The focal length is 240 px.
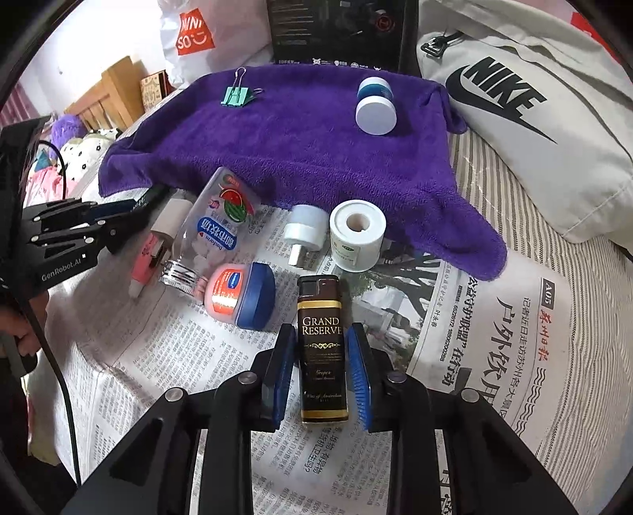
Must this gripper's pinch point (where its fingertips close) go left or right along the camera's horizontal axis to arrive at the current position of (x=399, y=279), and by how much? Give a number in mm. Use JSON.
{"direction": "right", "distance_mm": 44}

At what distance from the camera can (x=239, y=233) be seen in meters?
0.143

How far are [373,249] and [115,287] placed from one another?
0.195m

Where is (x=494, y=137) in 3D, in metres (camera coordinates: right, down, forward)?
(0.175, -0.133, 0.172)

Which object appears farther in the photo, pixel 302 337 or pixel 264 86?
pixel 264 86

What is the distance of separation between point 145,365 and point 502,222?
0.278 m

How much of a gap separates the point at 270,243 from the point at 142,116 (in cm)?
44.6

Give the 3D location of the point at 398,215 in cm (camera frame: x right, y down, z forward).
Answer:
(4.3, -3.0, 12.8)

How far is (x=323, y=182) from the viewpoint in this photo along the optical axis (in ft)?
0.421

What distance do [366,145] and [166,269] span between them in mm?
177

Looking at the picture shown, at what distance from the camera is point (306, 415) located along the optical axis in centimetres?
10.0

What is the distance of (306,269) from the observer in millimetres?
143

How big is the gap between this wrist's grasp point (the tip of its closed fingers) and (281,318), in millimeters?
25

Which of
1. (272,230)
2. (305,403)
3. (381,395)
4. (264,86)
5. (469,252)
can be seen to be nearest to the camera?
(381,395)

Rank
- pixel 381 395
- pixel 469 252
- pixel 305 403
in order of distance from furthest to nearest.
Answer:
pixel 469 252 → pixel 305 403 → pixel 381 395

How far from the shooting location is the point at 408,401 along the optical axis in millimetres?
63

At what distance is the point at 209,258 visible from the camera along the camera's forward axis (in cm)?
12.5

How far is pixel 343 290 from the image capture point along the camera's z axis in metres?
0.136

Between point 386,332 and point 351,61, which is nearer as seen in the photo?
point 386,332

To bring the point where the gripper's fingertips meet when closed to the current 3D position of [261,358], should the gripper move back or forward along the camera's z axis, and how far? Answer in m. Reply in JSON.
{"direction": "back", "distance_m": 0.039}

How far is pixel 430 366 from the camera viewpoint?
0.372 feet

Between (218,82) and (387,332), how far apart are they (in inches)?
15.00

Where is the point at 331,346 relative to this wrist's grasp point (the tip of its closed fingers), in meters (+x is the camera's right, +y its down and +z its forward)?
(0.004, 0.000, -0.018)

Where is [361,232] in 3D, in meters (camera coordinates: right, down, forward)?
(0.019, -0.018, 0.118)

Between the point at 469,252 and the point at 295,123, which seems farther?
the point at 295,123

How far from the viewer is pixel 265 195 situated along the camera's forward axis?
6.05 inches

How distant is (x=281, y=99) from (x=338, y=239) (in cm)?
22.8
